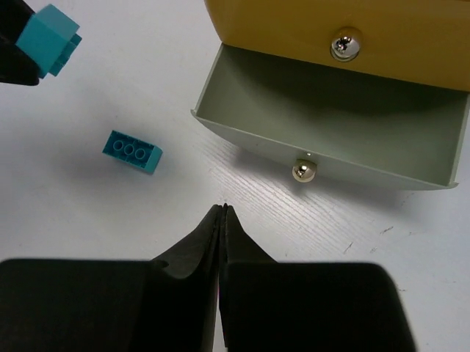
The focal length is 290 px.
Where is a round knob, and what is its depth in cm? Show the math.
Pixel: (346, 44)
Edge pixels: (330, 45), (360, 45)
Size in the image = 360 − 330 = 30 px
True size ≈ 2.0 cm
Distance from the camera = focal length × true size / size in the image = 290 × 2.0 / 30 = 19.3 cm
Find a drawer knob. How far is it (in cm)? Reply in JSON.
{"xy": [305, 171], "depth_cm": 26.1}
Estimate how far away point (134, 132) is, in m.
0.37
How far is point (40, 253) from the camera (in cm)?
36.1
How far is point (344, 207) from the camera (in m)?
0.31
